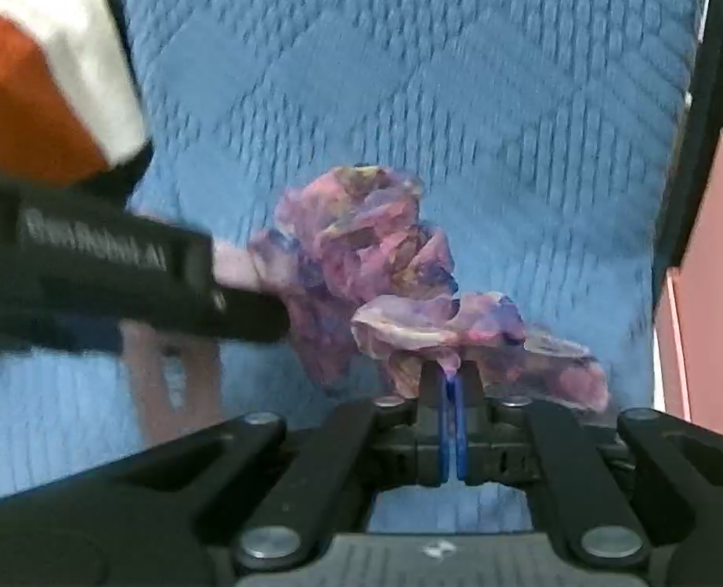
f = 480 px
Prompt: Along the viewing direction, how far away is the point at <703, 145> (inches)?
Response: 7.4 inches

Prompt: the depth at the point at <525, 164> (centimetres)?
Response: 24.3 centimetres

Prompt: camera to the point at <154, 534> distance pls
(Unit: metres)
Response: 0.062 metres

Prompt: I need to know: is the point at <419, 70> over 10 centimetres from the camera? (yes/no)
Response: yes

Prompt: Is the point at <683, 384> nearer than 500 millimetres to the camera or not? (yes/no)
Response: yes

